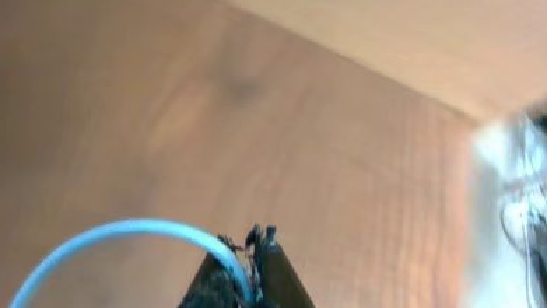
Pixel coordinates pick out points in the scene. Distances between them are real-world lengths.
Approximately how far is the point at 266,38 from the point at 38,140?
0.739 feet

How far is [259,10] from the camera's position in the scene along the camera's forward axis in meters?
0.437

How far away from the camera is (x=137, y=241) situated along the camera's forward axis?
327 mm

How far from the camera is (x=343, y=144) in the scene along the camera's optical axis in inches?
16.63

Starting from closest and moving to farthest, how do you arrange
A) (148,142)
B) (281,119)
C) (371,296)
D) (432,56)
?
(148,142), (371,296), (281,119), (432,56)

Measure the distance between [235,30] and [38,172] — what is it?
0.217 m

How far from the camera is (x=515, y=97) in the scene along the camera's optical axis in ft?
1.521

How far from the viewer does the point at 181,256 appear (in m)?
0.334

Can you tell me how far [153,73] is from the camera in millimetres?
377

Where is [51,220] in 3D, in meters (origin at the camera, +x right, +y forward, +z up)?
(-0.157, 0.310, -0.047)

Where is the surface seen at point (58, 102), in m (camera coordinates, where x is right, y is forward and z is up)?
(-0.168, 0.339, 0.040)

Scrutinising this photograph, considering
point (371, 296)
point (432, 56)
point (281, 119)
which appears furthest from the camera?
point (432, 56)

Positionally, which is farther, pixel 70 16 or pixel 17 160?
pixel 70 16

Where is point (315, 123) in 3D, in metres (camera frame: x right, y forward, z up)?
(0.037, 0.419, 0.028)

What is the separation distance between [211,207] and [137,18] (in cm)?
18.1

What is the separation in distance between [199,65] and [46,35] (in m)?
0.129

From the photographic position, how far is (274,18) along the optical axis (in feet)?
1.449

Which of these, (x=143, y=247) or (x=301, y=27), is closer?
(x=143, y=247)

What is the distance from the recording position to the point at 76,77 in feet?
1.154

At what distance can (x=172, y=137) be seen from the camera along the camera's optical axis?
36.4 cm

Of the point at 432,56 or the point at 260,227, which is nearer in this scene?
the point at 260,227

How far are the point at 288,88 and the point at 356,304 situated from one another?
0.632ft

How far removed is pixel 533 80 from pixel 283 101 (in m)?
0.239
